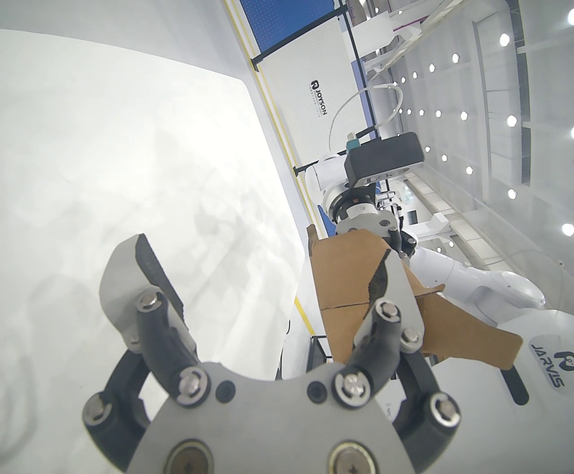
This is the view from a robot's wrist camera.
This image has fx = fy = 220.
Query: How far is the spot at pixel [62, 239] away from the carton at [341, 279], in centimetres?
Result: A straight line from the spot at pixel [62, 239] to the carton at [341, 279] would be 23.8 cm long.
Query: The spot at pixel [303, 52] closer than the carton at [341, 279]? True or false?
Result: false
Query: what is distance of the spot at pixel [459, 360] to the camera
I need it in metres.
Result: Looking through the camera, the spot at pixel [459, 360] is about 0.380 m away.
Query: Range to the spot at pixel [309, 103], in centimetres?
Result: The camera sees the spot at pixel [309, 103] at a depth of 258.5 cm.
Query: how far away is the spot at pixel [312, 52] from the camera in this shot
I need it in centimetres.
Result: From the lens, the spot at pixel [312, 52] is about 232.0 cm away.
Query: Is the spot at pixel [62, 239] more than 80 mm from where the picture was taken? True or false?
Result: true
